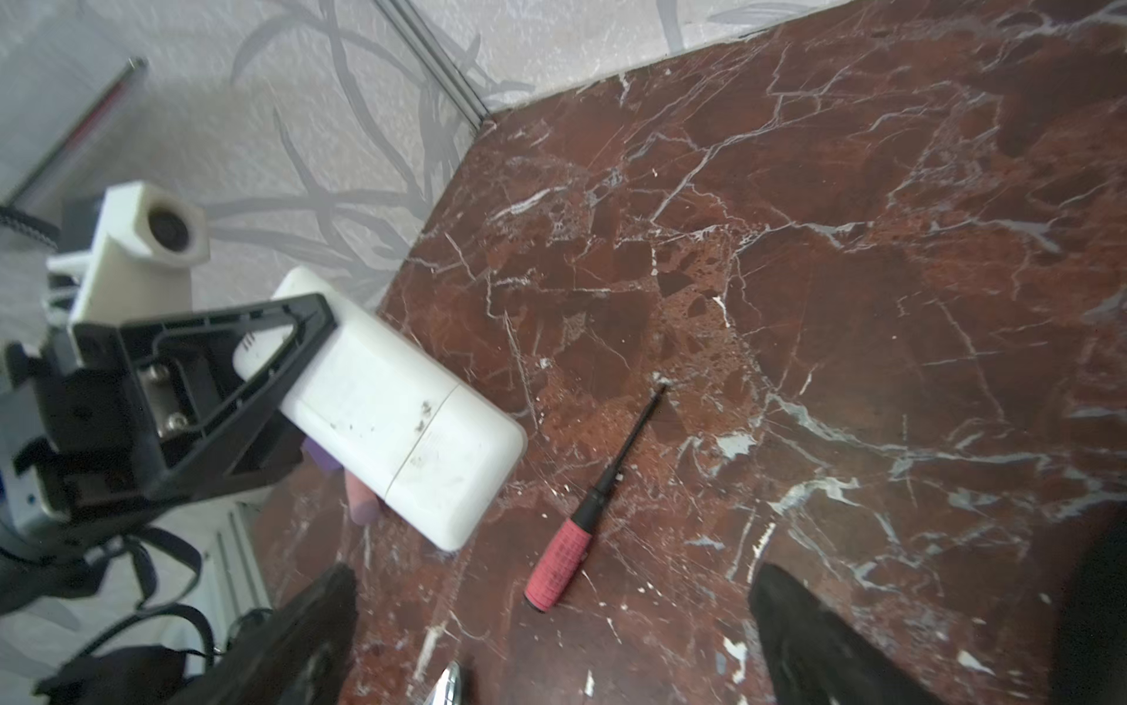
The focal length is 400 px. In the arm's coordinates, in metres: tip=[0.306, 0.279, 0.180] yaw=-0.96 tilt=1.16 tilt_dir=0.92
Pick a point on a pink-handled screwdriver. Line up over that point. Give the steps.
Pink-handled screwdriver: at (573, 536)
Spot straight below the gripper: (730, 614)
Gap right in the picture ≈ -0.083 m
Gap up in the picture ≈ 0.044 m
Picture right, in the arm's axes = (cos(yaw), sin(yaw)) = (cos(-0.96), sin(-0.96)) = (0.574, -0.819)
Picture up, in the arm's axes = (-sin(yaw), cos(yaw)) = (0.819, 0.574)
Move = gap right * picture right + gap up * picture up = -0.083 * (0.574, -0.819) + 0.044 * (0.819, 0.574) = (-0.012, 0.093) m
New position = tip + move = (0.306, 0.279) + (-0.012, 0.093) = (0.294, 0.372) m
Length of the move = sqrt((-0.012)^2 + 0.093^2) = 0.094 m
Lined up before the move (within 0.02 m)? 0.094 >= 0.02, so no
